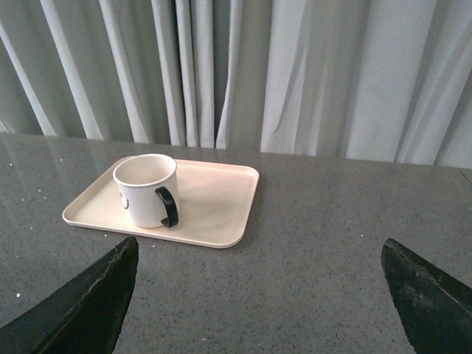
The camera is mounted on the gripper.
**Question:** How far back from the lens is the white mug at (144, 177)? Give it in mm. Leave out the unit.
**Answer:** 495

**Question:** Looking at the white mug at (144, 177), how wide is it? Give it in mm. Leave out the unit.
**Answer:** 83

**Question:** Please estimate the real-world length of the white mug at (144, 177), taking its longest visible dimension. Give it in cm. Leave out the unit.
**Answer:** 11.9

